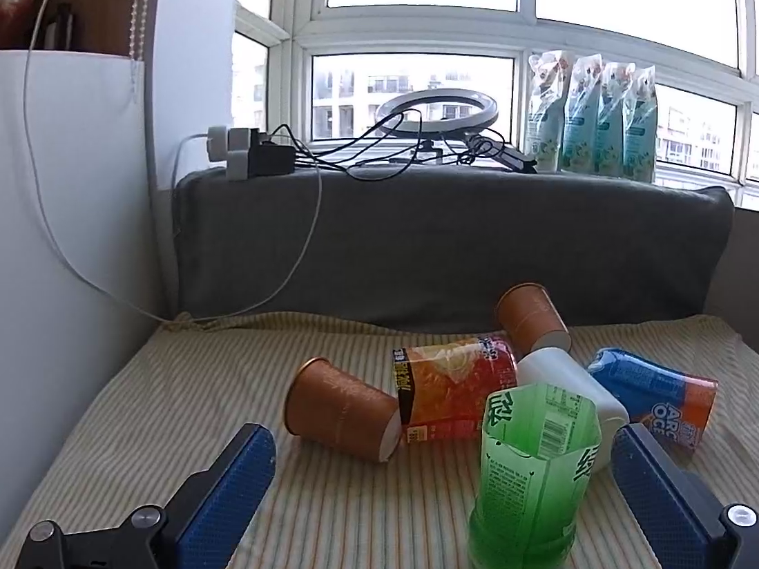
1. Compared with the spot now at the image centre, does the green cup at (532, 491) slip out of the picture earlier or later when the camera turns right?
later
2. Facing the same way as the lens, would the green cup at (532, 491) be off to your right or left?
right
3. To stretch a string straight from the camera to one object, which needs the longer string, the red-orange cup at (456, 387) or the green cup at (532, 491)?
the red-orange cup
